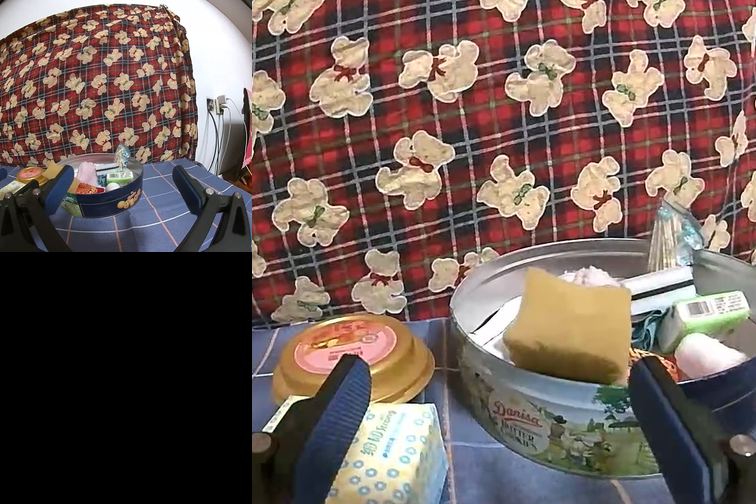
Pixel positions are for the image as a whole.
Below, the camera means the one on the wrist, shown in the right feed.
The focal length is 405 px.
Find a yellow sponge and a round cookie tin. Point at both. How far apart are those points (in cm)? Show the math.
Yellow sponge: at (570, 330), depth ≈ 18.2 cm
Round cookie tin: at (560, 425), depth ≈ 19.9 cm
Difference across the image ≈ 5.6 cm
Depth difference = 19.9 − 18.2 = 1.7 cm
Total distance = √(difference across the image² + depth difference²) = √(5.6² + 1.7²) = 5.9 cm
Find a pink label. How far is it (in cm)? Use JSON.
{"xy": [368, 341], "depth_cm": 27.1}
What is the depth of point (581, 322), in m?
0.183
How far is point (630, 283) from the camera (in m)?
0.310
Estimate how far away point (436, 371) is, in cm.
31.8
